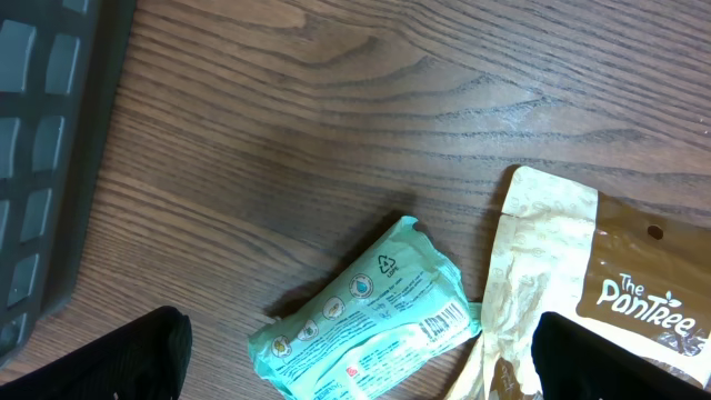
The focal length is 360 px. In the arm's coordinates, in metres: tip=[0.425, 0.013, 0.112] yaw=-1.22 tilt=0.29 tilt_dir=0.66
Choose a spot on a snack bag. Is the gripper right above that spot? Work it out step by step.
Snack bag: at (601, 262)
Spot straight below the gripper: (373, 223)
Gap right in the image ≈ 0.111 m
Gap up in the image ≈ -0.008 m
Image right, in the arm's axes = (cos(yaw), sin(yaw)) = (cos(-1.22), sin(-1.22)) = (0.344, -0.939)
Image up, in the arm's axes = (-sin(yaw), cos(yaw)) = (0.939, 0.344)
Move = gap right * image right + gap up * image up = 0.111 * (0.344, -0.939) + (-0.008) * (0.939, 0.344) = (0.031, -0.107) m
Goal = tip + move = (0.425, 0.013) + (0.031, -0.107) = (0.456, -0.094) m
Distance to move = sqrt(0.031^2 + (-0.107)^2) = 0.111 m
Lined up (within 0.02 m)? 0.111 >= 0.02, so no
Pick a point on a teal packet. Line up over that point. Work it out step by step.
Teal packet: at (391, 315)
Spot straight below the gripper: (373, 223)
Gap right in the image ≈ 0.012 m
Gap up in the image ≈ -0.044 m
Image right, in the arm's axes = (cos(yaw), sin(yaw)) = (cos(-1.22), sin(-1.22)) = (0.344, -0.939)
Image up, in the arm's axes = (-sin(yaw), cos(yaw)) = (0.939, 0.344)
Move = gap right * image right + gap up * image up = 0.012 * (0.344, -0.939) + (-0.044) * (0.939, 0.344) = (-0.037, -0.026) m
Goal = tip + move = (0.425, 0.013) + (-0.037, -0.026) = (0.388, -0.013) m
Distance to move = sqrt((-0.037)^2 + (-0.026)^2) = 0.045 m
Lined up to begin with (within 0.02 m)? 0.045 >= 0.02, so no
